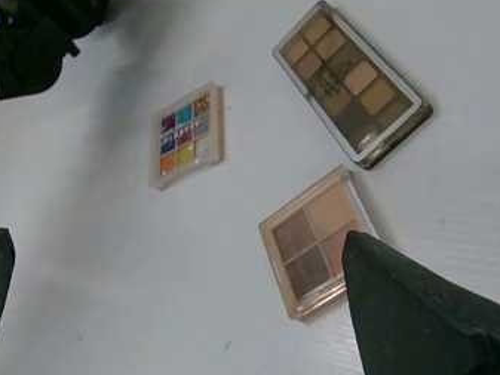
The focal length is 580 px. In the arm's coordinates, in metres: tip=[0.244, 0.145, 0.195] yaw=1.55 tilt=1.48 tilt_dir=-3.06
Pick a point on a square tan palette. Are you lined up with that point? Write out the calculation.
Square tan palette: at (304, 237)
Going straight down, the gripper lands at: (478, 370)
Gap right in the picture ~ -0.078 m
Gap up in the picture ~ 0.088 m
Picture right, in the arm's axes = (cos(yaw), sin(yaw)) = (cos(1.55), sin(1.55)) = (0.021, 1.000)
Picture up, in the arm's axes = (-sin(yaw), cos(yaw)) = (-1.000, 0.021)
Move = gap right * picture right + gap up * picture up = -0.078 * (0.021, 1.000) + 0.088 * (-1.000, 0.021) = (-0.090, -0.076) m
New position = tip + move = (0.244, 0.145) + (-0.090, -0.076) = (0.154, 0.069) m
Length of the move = sqrt((-0.090)**2 + (-0.076)**2) = 0.118 m
Lined up (within 0.02 m)? 0.118 >= 0.02, so no
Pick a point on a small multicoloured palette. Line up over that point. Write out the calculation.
Small multicoloured palette: at (189, 126)
Going straight down, the gripper lands at: (478, 370)
Gap right in the picture ~ -0.175 m
Gap up in the picture ~ 0.218 m
Picture right, in the arm's axes = (cos(yaw), sin(yaw)) = (cos(1.55), sin(1.55)) = (0.021, 1.000)
Picture up, in the arm's axes = (-sin(yaw), cos(yaw)) = (-1.000, 0.021)
Move = gap right * picture right + gap up * picture up = -0.175 * (0.021, 1.000) + 0.218 * (-1.000, 0.021) = (-0.222, -0.170) m
New position = tip + move = (0.244, 0.145) + (-0.222, -0.170) = (0.022, -0.025) m
Length of the move = sqrt((-0.222)**2 + (-0.170)**2) = 0.280 m
Lined up before the move (within 0.02 m)? 0.280 >= 0.02, so no
